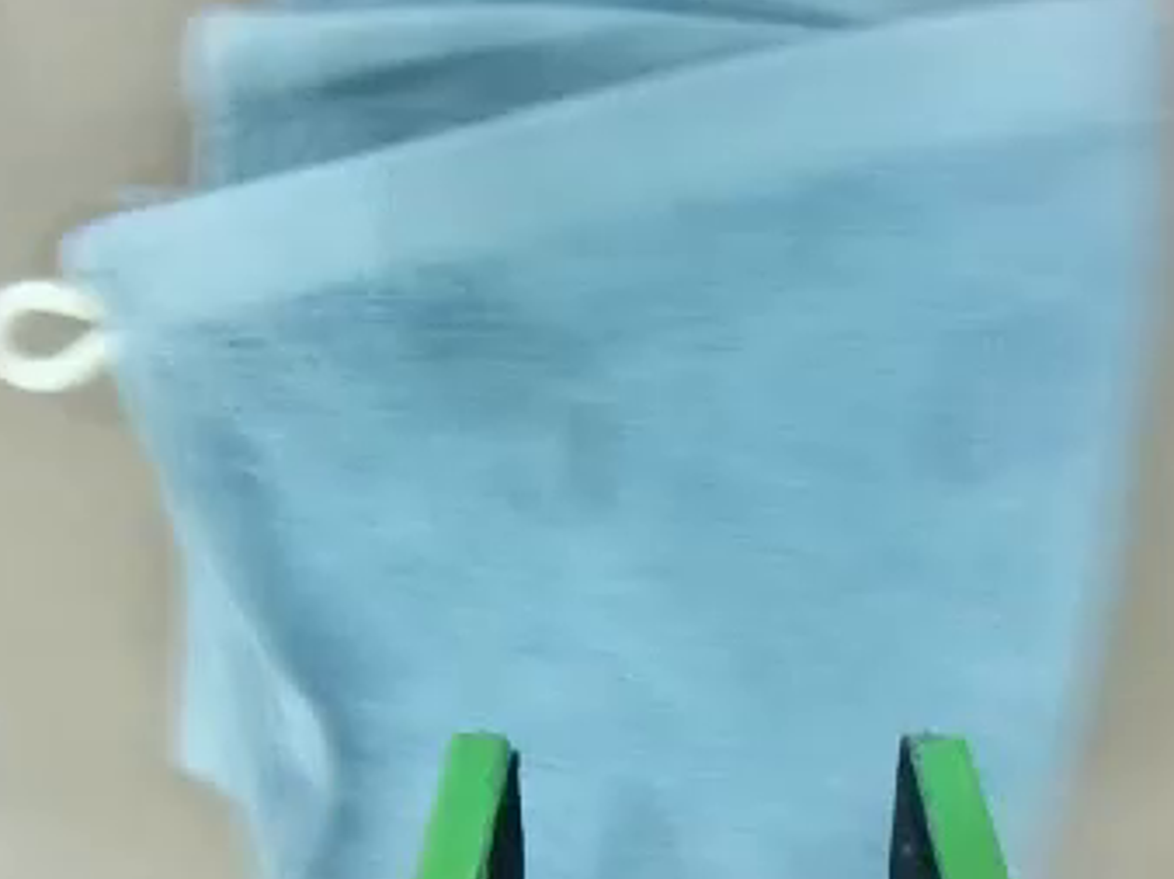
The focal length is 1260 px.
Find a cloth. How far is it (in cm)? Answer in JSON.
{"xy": [630, 331], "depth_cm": 19.8}
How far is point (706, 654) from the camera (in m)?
0.22
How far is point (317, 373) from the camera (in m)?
0.20
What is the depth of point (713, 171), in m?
0.18
